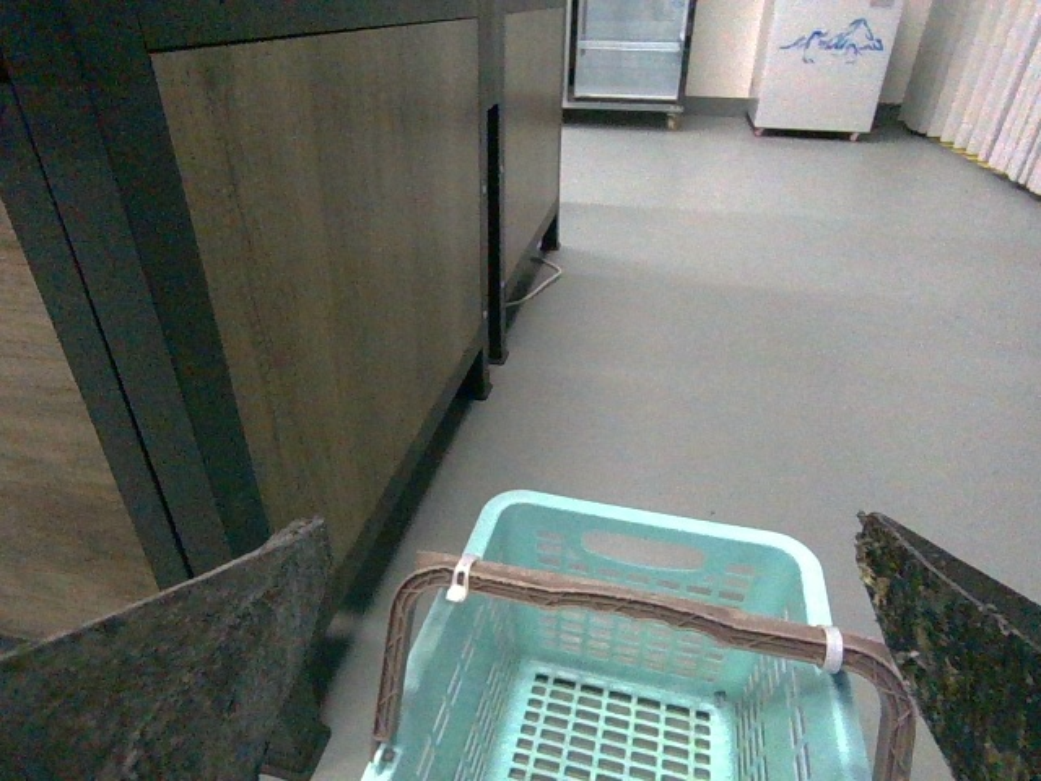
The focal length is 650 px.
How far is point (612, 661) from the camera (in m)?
0.625
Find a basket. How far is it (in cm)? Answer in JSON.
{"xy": [537, 545], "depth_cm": 60.5}
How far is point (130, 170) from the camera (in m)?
0.288
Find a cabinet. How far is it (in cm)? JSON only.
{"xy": [326, 244], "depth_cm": 48.8}
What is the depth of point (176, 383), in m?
0.334
